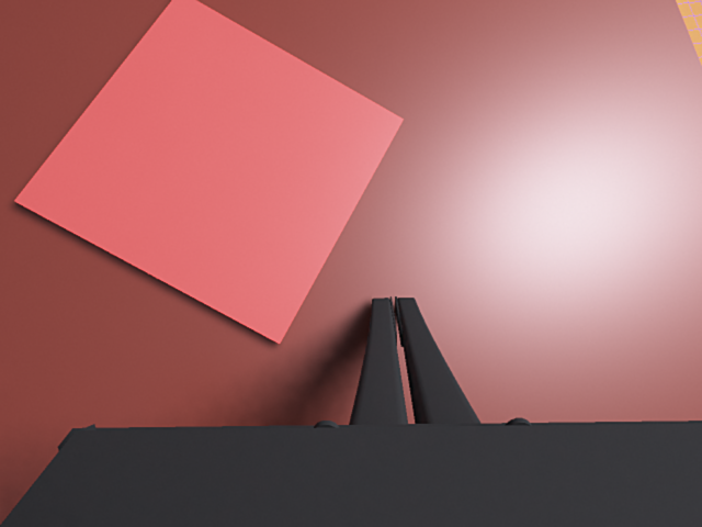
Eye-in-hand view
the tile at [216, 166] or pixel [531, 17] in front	tile at [216, 166]
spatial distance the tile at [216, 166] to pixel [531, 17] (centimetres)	14
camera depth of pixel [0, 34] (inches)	6
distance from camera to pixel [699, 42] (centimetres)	106
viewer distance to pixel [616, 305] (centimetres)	18
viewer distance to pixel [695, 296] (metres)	0.18
